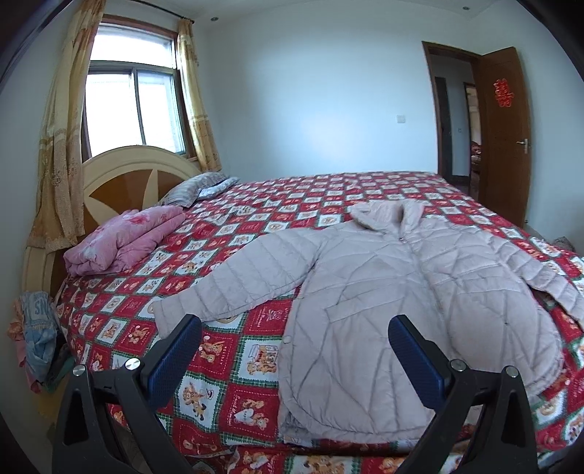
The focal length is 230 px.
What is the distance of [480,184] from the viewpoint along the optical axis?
2.18 meters

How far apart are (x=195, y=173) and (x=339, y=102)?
1680mm

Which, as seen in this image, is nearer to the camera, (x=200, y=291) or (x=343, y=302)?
(x=343, y=302)

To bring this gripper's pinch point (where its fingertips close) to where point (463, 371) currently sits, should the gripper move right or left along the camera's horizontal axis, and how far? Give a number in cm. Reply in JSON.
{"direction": "right", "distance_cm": 6.2}

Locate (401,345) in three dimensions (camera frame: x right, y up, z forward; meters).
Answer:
(0.051, -0.045, 0.091)

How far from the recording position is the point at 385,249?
477 millimetres

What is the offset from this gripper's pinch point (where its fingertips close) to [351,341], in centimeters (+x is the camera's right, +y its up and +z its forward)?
(8.0, -9.2, 16.1)

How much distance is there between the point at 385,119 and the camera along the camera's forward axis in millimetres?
2014

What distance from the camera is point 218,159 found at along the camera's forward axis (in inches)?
80.36

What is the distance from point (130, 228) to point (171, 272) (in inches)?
13.97

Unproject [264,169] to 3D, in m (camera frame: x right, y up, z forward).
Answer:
(-0.366, 0.980, 2.561)

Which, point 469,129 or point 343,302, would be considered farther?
point 469,129

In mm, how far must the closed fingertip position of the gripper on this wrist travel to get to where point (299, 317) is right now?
231

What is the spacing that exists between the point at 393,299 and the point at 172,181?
5.940 ft

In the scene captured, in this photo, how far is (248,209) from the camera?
102.6 centimetres

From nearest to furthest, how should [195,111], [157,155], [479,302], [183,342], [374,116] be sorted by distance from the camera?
[183,342], [479,302], [157,155], [195,111], [374,116]

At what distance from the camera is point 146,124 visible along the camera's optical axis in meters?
1.37

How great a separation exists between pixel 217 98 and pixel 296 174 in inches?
55.65

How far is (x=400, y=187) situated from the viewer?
105.5 centimetres

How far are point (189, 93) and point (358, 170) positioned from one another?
1.98 metres

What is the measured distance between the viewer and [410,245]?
1.673ft

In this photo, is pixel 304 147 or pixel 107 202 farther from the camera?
pixel 304 147

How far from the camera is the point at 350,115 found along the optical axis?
207.7 cm

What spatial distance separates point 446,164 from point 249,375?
182.52 inches

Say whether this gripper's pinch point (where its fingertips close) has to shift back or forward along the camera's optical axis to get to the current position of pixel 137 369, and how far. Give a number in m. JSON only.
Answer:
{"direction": "back", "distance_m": 0.072}

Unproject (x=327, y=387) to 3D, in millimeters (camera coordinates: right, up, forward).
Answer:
(42, -173, 247)

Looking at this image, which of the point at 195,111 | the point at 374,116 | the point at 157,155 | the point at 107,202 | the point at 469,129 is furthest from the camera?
the point at 469,129
